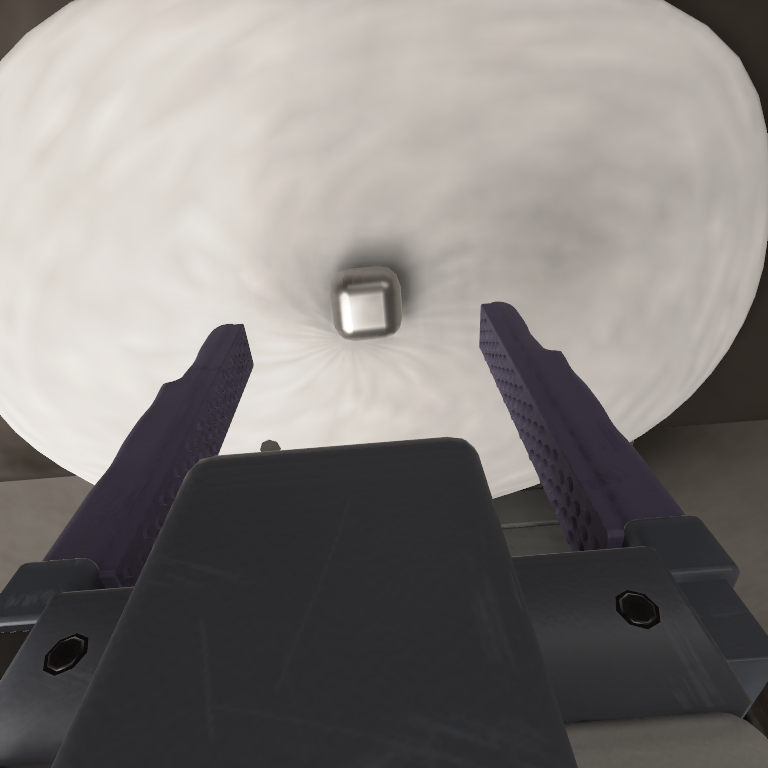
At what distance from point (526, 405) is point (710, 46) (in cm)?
15.2

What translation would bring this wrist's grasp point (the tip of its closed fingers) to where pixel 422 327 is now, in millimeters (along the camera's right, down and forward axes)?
(23, -7, 37)

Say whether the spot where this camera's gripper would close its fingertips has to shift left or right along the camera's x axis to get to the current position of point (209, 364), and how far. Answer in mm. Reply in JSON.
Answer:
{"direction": "left", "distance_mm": 44}

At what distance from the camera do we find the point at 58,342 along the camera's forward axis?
206mm

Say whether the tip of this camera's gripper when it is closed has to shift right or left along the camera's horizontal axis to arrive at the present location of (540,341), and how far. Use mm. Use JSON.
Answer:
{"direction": "right", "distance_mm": 76}

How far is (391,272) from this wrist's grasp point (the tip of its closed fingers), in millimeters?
31

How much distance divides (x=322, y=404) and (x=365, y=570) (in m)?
0.186

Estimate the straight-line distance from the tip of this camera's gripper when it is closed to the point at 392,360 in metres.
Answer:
0.046

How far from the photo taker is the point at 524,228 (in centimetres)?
18.7

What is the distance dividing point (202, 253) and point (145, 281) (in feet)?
0.090

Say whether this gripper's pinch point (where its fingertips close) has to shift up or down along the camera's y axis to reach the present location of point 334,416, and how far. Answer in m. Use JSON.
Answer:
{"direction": "down", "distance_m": 0.033}

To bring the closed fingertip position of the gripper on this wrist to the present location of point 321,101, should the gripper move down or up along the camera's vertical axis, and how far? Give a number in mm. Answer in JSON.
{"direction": "up", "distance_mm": 82}

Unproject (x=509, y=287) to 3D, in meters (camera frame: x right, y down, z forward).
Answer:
(0.052, -0.040, 0.198)

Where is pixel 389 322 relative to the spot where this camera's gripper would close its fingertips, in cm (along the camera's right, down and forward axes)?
(0.9, -0.7, 1.6)

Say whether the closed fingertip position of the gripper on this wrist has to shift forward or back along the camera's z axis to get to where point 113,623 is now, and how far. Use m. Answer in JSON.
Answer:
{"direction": "back", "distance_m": 0.109}

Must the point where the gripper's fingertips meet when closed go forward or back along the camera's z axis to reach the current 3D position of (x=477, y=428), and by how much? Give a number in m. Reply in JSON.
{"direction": "forward", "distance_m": 0.066}

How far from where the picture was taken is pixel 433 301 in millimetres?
199

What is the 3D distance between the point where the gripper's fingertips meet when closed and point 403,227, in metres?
0.049

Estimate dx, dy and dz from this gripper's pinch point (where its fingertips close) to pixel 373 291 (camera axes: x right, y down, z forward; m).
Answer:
(0.003, -0.017, 0.010)

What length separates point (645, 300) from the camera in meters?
0.205
